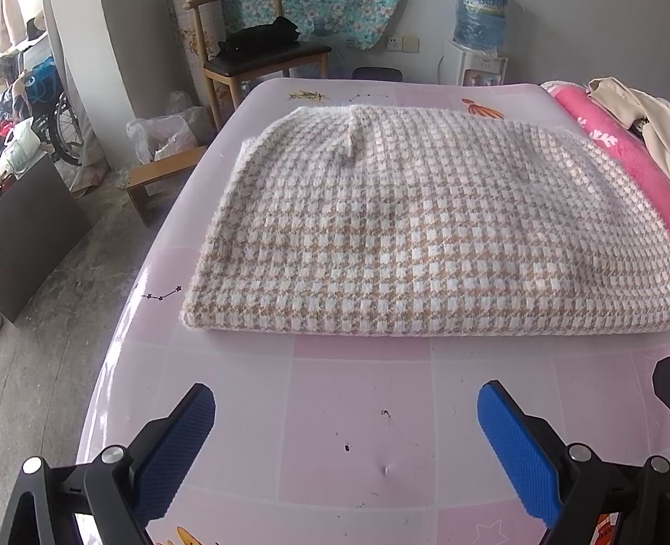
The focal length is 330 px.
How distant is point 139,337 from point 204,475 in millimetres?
126

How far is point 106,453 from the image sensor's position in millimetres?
60

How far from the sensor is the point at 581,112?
43.6 centimetres

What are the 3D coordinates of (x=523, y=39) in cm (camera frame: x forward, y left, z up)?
(126.4, -101.3, 132.2)

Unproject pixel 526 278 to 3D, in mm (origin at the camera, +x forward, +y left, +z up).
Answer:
(205, -135, -2)

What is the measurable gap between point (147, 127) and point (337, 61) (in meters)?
0.975

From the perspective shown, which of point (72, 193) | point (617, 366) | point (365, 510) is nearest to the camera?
point (365, 510)

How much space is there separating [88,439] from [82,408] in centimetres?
70.6

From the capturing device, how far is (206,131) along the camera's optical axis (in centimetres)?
135.7

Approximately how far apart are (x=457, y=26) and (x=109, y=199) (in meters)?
1.805

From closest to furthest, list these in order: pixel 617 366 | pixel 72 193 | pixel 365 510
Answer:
pixel 365 510, pixel 617 366, pixel 72 193

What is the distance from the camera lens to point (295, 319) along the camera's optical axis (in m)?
0.215

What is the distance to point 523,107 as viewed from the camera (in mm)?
455

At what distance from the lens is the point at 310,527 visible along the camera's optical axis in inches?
5.98

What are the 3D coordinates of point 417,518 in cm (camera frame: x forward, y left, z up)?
(15.1, -4.8, -14.5)

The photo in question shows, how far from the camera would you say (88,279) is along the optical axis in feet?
2.997

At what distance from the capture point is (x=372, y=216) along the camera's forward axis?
245mm

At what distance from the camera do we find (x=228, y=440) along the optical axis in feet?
0.612

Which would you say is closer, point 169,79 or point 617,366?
point 617,366

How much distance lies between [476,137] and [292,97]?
33.3cm

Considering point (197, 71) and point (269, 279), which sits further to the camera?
point (197, 71)

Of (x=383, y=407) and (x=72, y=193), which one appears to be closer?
(x=383, y=407)

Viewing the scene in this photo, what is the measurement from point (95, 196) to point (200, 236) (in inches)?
55.08
